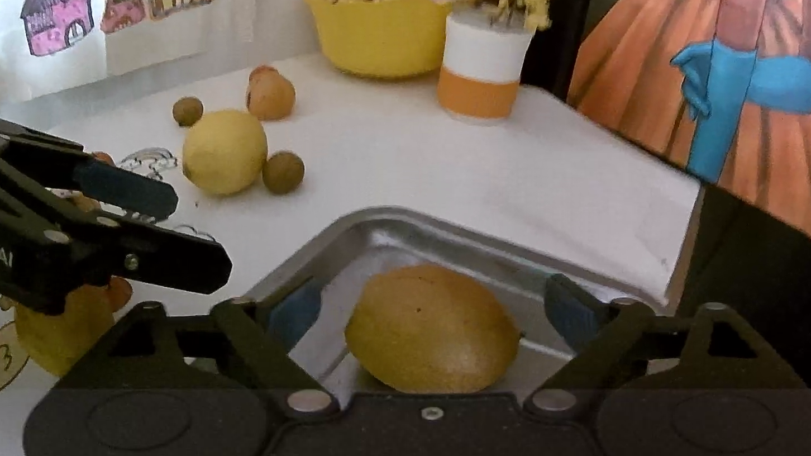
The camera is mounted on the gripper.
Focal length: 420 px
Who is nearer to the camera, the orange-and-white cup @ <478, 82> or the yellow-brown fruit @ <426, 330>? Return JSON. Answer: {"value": "yellow-brown fruit"}
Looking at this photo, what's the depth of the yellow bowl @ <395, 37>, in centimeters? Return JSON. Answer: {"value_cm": 39.6}
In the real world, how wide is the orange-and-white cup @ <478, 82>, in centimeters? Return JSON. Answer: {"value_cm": 7.4}
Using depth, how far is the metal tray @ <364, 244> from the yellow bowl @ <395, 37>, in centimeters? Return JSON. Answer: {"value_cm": 23.9}
